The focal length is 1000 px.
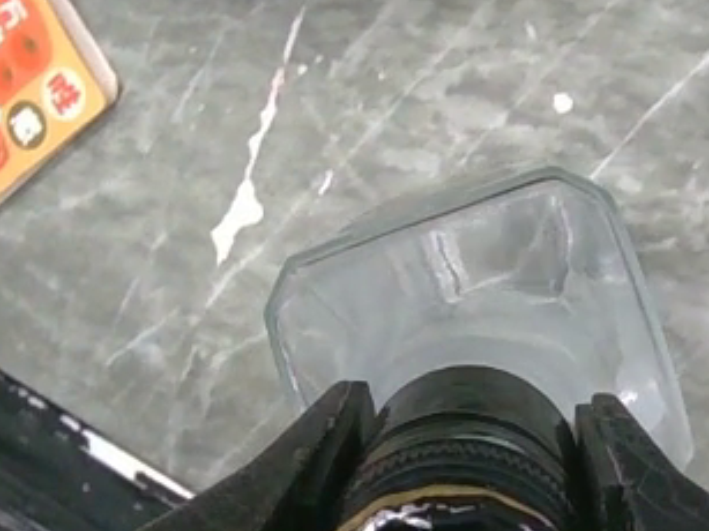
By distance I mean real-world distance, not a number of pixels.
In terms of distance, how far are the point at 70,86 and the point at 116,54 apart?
0.081 ft

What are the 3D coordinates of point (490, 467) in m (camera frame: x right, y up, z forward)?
(0.015, -0.022, 0.107)

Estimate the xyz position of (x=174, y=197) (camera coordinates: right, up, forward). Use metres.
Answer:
(-0.076, 0.030, 0.458)

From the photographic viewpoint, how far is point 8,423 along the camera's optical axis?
0.515 metres

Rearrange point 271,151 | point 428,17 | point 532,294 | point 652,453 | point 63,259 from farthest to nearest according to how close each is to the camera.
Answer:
point 63,259, point 271,151, point 428,17, point 532,294, point 652,453

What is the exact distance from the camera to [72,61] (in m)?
0.464

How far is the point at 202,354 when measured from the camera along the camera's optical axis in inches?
18.08

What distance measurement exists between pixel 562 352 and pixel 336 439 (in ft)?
0.831

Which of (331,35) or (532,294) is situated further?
(331,35)

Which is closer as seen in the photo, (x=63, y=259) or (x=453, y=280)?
(x=453, y=280)

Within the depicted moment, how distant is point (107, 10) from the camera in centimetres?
46.5

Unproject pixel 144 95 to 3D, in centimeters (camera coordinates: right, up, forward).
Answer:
(-8.9, 7.4, 46.0)

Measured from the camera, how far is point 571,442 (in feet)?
0.437

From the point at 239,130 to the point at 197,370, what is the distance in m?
0.108

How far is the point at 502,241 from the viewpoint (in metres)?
0.366

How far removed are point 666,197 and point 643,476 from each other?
0.272 m

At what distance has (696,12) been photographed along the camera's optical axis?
34.3 cm

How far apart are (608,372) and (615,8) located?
0.437 feet

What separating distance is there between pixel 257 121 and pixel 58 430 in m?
0.183

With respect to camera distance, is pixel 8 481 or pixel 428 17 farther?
pixel 8 481

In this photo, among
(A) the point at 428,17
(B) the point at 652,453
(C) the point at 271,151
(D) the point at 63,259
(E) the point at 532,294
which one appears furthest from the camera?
(D) the point at 63,259

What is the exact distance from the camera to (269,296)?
439 millimetres

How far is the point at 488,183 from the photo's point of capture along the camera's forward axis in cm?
38.2
